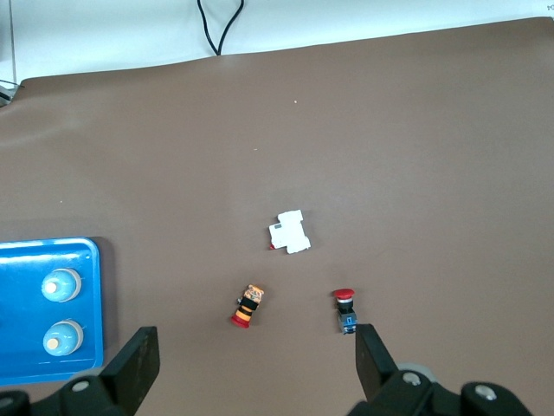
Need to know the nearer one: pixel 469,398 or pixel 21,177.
Pixel 469,398
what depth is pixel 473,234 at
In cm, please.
66.4 centimetres
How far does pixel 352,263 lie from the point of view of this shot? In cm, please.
66.0 centimetres
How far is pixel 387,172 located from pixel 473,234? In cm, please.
21.1 centimetres
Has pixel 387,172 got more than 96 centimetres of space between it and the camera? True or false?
False
